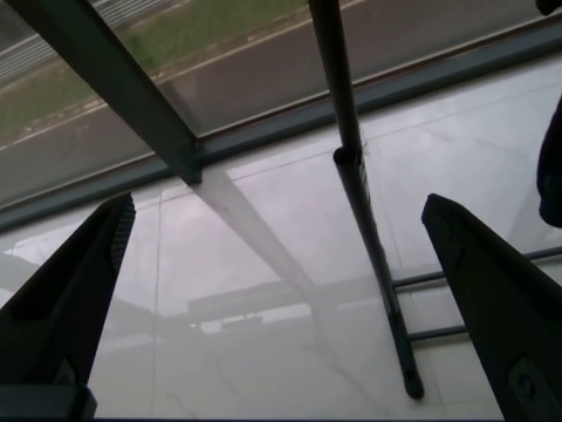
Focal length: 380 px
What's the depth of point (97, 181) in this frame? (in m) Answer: 1.517 metres.
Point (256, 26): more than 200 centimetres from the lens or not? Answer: No.
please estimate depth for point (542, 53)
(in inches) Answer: 44.8 inches.
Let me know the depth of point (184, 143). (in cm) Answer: 130.6 centimetres.
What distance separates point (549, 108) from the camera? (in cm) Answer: 107.7 centimetres.
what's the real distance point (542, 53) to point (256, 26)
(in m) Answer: 0.803 metres.
